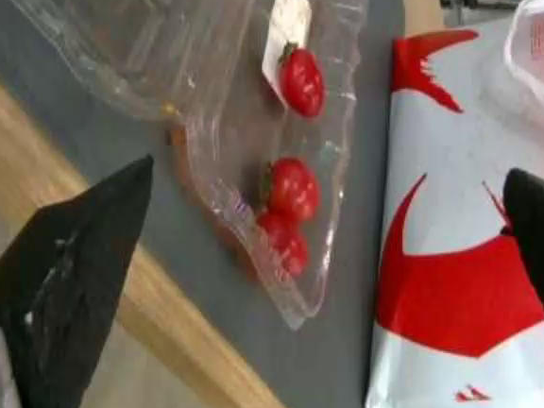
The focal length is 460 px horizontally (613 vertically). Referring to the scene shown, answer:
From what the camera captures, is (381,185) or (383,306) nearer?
(383,306)

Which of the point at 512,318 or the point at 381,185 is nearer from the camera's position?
the point at 512,318

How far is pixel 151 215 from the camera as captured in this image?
0.160 metres

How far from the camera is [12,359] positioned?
7.7 cm

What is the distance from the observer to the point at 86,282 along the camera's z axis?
95 mm

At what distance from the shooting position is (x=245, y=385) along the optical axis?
0.204 metres

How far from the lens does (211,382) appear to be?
190mm

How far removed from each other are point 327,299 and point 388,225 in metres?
0.108

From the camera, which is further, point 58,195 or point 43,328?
point 58,195

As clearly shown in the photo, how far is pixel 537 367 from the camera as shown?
0.890 feet

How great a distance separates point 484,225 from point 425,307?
57mm

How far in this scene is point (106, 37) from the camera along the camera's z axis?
0.145m

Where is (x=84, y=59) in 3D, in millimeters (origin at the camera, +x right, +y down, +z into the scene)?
(-55, -32, 137)

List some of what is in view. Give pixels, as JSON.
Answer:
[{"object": "tray", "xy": [217, 31]}]

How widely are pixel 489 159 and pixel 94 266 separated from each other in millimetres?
294

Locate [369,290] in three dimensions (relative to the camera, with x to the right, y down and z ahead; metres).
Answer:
(0.074, 0.049, 0.348)

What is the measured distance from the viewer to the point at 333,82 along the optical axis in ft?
0.810

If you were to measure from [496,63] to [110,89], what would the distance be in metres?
0.316
